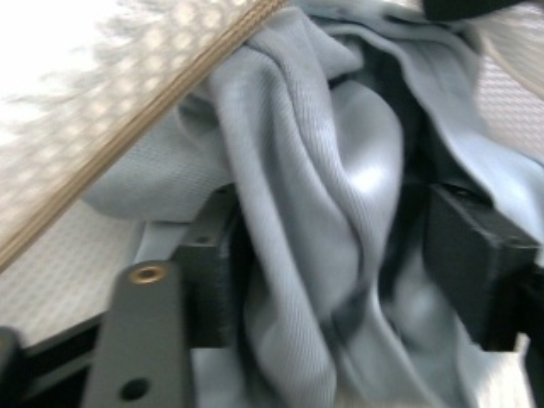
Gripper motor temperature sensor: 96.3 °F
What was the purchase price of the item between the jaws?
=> The photo cannot show its price.
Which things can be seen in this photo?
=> A bunched grey-blue cloth, parts of a black gripper, and a white textured surface with a brown edging strip are in view.
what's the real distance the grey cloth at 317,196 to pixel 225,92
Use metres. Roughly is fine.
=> 0.03 m
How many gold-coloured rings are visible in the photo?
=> There is one gold-coloured ring.
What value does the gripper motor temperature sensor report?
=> 96.3 °F
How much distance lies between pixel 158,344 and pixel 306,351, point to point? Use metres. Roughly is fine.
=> 0.04 m
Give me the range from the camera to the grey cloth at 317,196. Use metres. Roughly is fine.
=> 0.09 m
